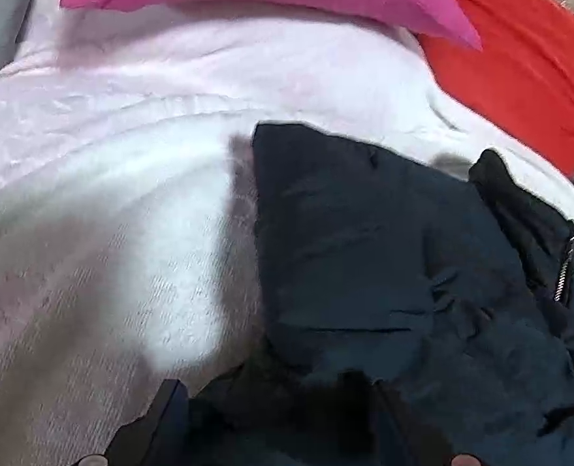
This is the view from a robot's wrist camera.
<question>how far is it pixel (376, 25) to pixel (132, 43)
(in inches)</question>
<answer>Best guess: 10 inches.</answer>
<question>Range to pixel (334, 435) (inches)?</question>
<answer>It's 5 inches away.</answer>
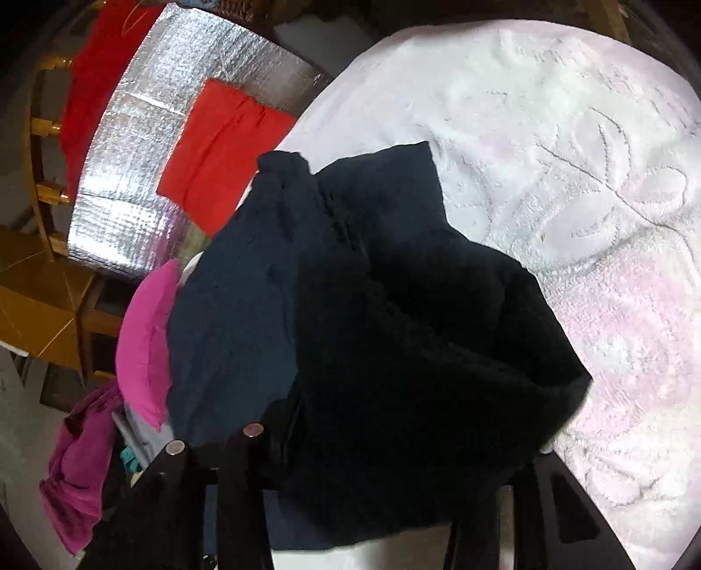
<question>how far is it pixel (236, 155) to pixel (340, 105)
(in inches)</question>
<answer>Best guess: 14 inches.</answer>
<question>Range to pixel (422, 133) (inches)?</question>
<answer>It's 7 inches away.</answer>
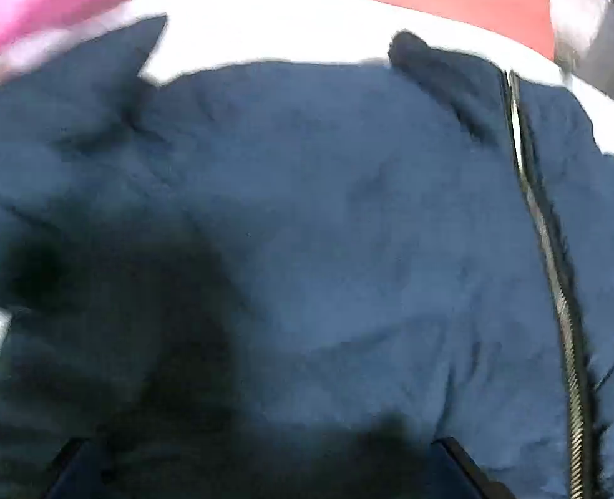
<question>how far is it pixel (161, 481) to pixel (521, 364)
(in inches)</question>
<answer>Best guess: 6 inches.</answer>
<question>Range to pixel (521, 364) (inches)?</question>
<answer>It's 5 inches away.</answer>
